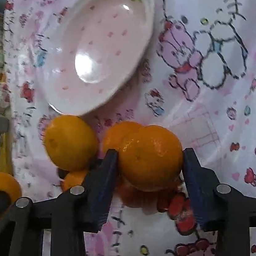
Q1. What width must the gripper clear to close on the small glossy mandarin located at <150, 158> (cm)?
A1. 3.8

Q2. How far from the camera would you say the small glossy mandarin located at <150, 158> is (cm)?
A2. 10.3

